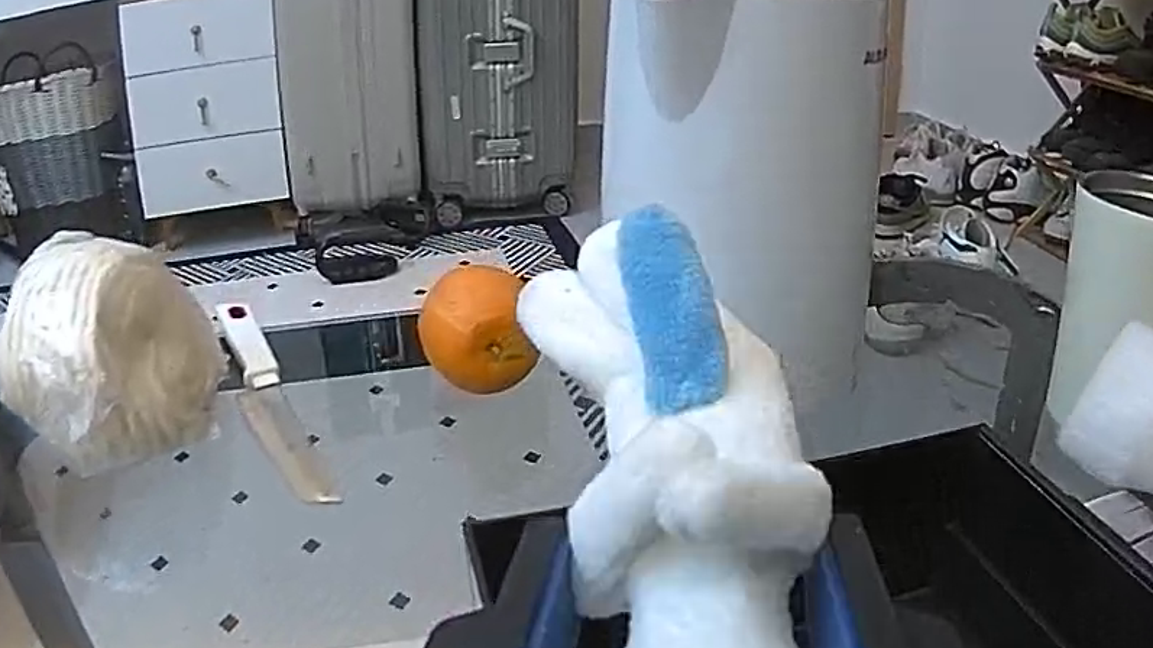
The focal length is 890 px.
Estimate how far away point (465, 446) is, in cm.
40.5
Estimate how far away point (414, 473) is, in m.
0.382
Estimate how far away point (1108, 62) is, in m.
1.632
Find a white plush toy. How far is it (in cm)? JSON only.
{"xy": [686, 637], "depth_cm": 10.2}
